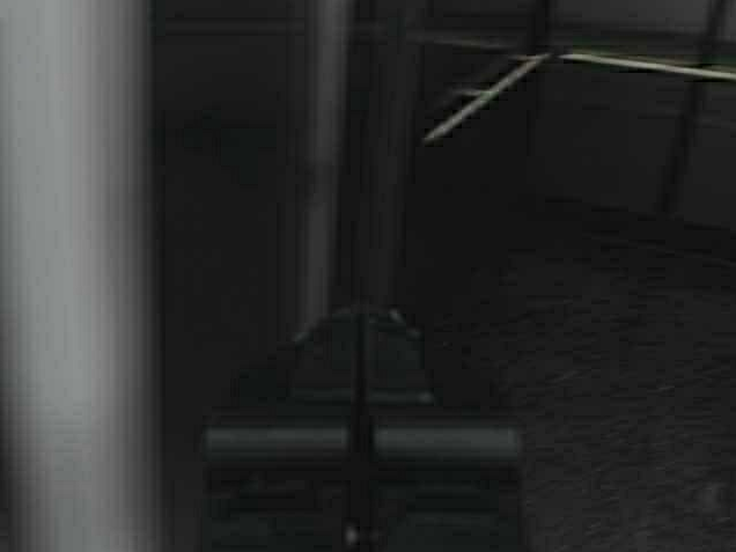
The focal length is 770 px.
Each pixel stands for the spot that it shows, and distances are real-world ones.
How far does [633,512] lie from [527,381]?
458 millimetres

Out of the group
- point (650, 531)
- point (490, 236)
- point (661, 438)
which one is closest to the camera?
point (650, 531)

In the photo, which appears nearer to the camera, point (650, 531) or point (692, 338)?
point (650, 531)

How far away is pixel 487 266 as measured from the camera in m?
2.455

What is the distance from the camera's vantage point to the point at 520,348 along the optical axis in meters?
2.050

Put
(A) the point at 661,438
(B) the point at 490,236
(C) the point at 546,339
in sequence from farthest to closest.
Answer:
1. (B) the point at 490,236
2. (C) the point at 546,339
3. (A) the point at 661,438

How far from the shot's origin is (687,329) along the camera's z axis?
2178 millimetres

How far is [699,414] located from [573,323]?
0.448 metres

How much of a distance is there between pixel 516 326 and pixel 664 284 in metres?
0.587

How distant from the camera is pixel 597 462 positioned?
1.672 m

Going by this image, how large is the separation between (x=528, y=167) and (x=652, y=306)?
66.9 centimetres

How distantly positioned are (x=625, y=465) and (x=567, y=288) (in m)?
0.787

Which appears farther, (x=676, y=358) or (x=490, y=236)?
(x=490, y=236)

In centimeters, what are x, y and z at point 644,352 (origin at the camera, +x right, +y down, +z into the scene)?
(74.2, 20.6, 206.5)

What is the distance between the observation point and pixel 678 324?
86.66 inches

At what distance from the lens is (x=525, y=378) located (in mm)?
1934

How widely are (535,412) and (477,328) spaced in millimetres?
378

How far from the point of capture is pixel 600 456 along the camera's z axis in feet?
5.537

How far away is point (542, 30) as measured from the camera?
241.7cm

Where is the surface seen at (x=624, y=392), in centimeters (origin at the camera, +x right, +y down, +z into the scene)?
(63.4, 29.0, 189.9)

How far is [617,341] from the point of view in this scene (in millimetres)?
2100

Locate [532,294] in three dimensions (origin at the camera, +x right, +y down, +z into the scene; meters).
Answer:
(0.494, 0.056, 2.310)

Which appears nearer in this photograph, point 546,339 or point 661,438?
point 661,438
